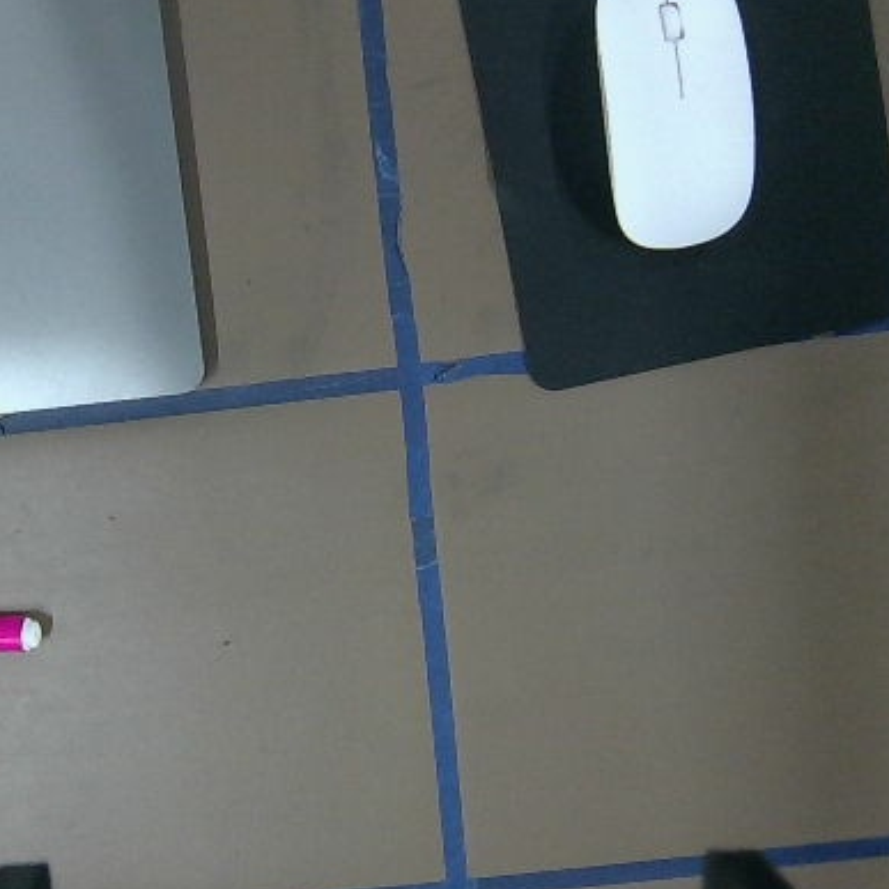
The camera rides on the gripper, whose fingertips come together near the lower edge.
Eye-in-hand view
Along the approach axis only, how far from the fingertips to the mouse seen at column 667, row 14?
about 28.3 cm
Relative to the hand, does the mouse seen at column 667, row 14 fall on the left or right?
right
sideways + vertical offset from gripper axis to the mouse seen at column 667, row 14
right: 13.4 cm, up: 21.6 cm
